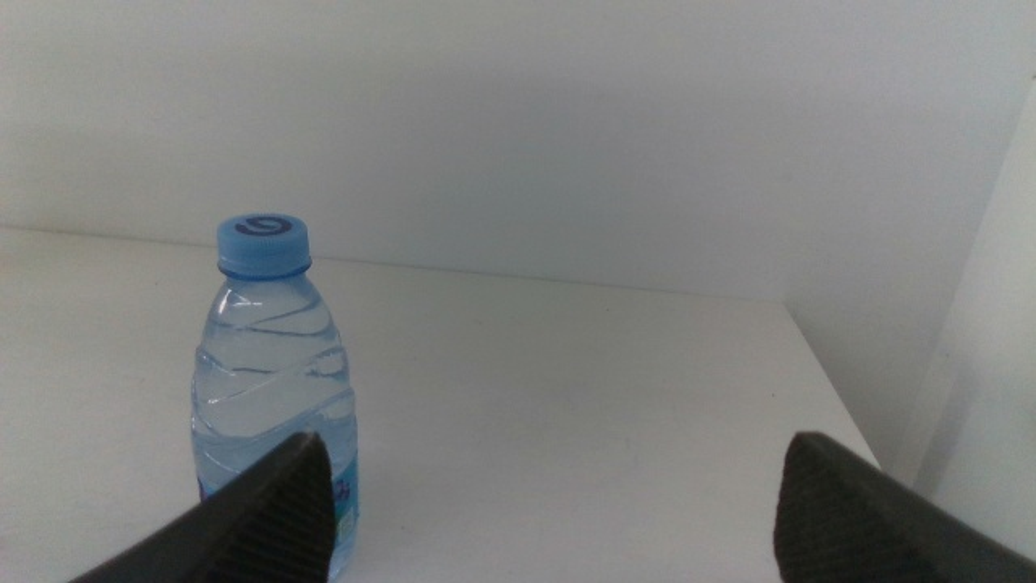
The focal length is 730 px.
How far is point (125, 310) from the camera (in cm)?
54.3
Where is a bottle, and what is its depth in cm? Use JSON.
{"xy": [271, 391], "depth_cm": 27.6}
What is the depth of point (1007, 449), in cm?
56.0
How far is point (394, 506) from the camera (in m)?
0.377
